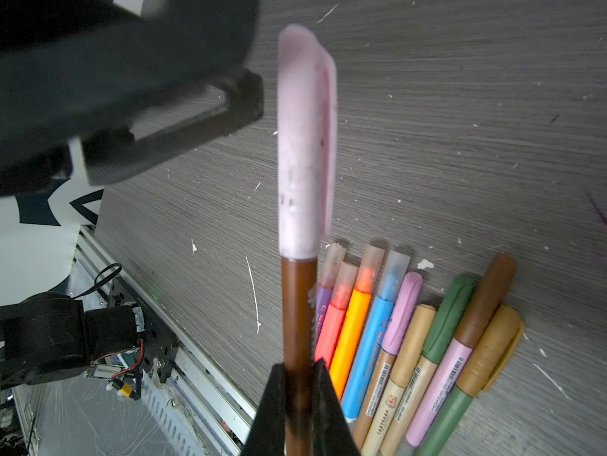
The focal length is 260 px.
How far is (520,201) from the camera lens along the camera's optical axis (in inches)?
6.50

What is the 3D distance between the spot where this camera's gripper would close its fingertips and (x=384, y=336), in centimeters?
11.9

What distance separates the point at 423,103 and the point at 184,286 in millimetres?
339

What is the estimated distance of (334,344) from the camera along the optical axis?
21.3cm

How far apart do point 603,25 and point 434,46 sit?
9.0 cm

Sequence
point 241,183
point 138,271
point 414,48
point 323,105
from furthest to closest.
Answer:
point 138,271 → point 241,183 → point 414,48 → point 323,105

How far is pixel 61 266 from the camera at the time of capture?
557 millimetres

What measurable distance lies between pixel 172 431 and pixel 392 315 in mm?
331

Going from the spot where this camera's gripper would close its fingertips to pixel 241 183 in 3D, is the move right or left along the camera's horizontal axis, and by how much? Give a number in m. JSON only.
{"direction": "left", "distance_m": 0.072}

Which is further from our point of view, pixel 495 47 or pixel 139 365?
pixel 139 365

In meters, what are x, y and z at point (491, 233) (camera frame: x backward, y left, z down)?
(-0.172, -0.126, 0.004)

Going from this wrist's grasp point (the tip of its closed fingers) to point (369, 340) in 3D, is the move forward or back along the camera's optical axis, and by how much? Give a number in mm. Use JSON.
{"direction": "forward", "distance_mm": 102}

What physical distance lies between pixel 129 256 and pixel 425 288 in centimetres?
45.9

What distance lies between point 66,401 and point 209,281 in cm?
51.0

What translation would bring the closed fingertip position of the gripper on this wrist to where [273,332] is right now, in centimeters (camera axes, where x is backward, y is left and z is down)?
(-16.6, 2.9, 4.9)

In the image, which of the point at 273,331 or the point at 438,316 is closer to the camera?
the point at 438,316

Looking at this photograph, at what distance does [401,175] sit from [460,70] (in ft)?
0.259

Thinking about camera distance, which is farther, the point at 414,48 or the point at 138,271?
the point at 138,271

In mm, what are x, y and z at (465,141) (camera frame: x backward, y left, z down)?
(-183, -115, -57)

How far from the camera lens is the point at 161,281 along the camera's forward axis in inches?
14.82

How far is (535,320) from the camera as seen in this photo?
157 millimetres

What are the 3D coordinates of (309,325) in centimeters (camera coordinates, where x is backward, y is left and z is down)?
(-8.1, -0.2, 2.9)

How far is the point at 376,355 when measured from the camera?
0.644ft

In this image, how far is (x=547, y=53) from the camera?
164mm

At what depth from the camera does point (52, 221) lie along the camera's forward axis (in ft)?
1.700

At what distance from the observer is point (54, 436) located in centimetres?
54.2

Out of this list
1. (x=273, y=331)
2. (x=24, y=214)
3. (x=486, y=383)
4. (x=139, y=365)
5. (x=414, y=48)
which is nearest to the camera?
(x=486, y=383)
